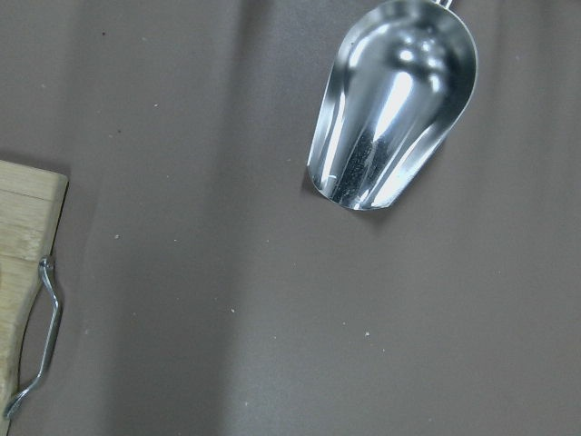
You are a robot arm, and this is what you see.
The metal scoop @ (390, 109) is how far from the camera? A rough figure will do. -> The camera is 30 cm from the metal scoop @ (390, 109).
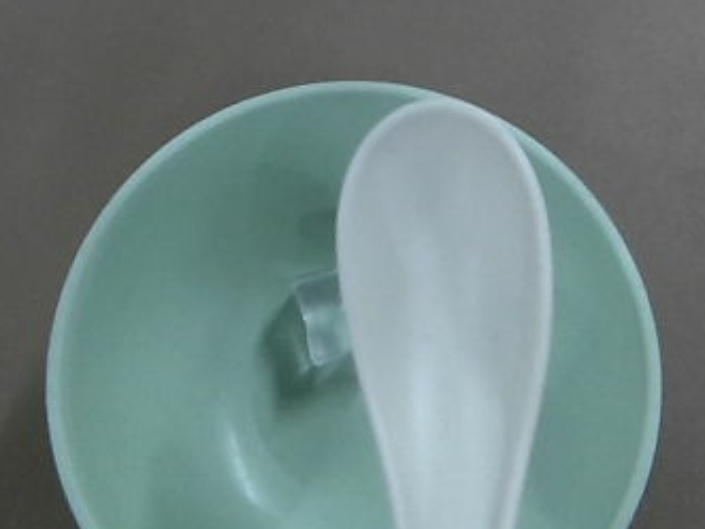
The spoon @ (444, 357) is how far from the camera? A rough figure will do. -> The camera is 18 cm from the spoon @ (444, 357).
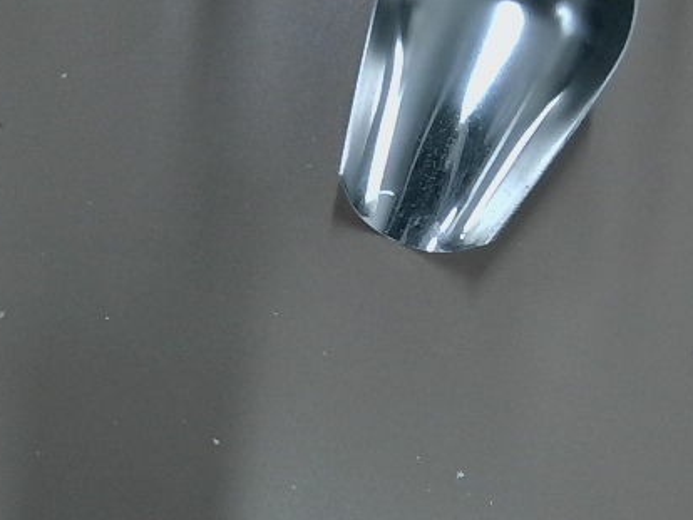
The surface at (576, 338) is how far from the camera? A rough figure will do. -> The camera is 33 cm from the surface at (576, 338).
